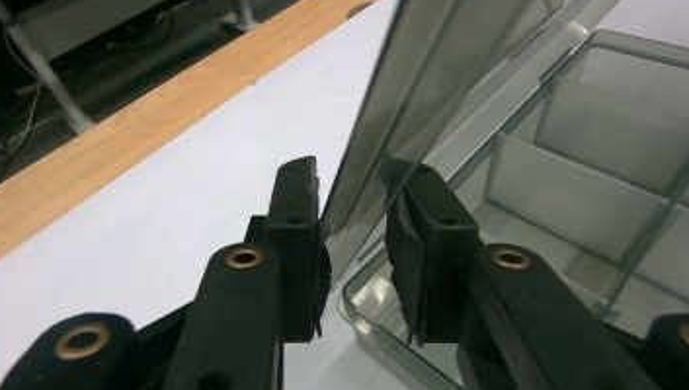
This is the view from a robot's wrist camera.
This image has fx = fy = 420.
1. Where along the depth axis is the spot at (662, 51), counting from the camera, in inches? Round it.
8 in
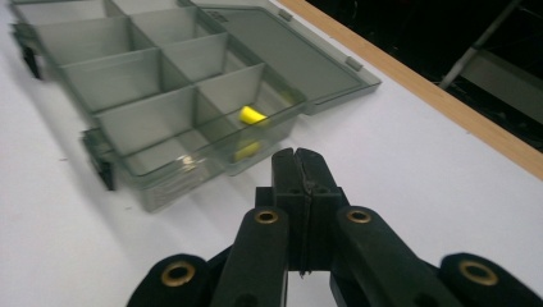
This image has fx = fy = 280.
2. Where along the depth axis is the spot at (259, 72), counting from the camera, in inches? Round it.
9 in
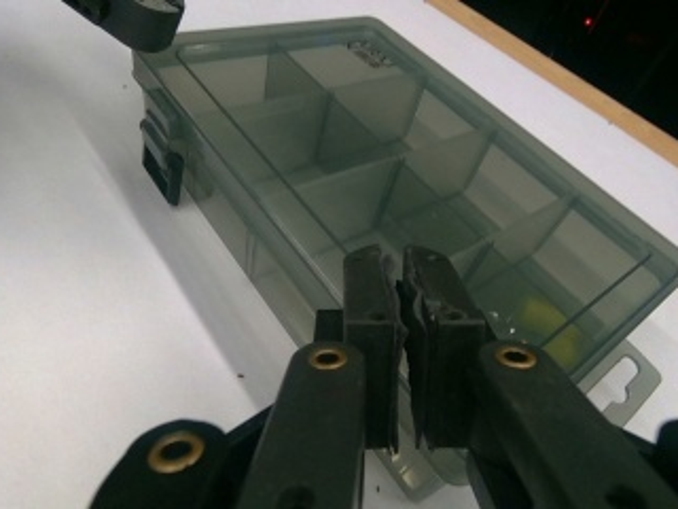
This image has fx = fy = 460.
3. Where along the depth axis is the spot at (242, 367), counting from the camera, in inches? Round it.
6 in
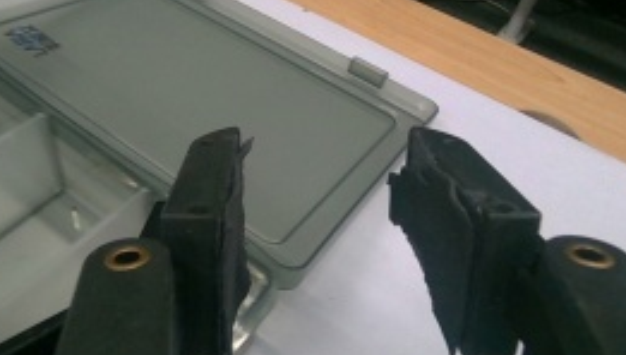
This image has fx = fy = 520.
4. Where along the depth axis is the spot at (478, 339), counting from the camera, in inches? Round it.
3 in
